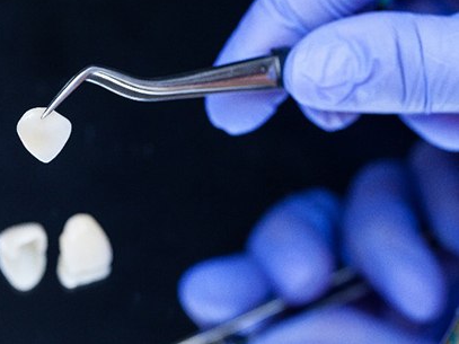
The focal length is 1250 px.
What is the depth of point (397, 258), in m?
0.20
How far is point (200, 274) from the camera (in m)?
0.21
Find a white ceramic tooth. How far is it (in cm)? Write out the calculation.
Pixel: (84, 252)
Endpoints: (80, 284), (86, 213)
Span in the image = √((86 - 80)² + (284 - 213)²) = 71 px
Physical span ≈ 1.2 cm
Distance from the camera = focal length × physical span / span in the image = 1250 × 1.2 / 71 = 21.1 cm
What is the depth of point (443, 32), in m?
0.18
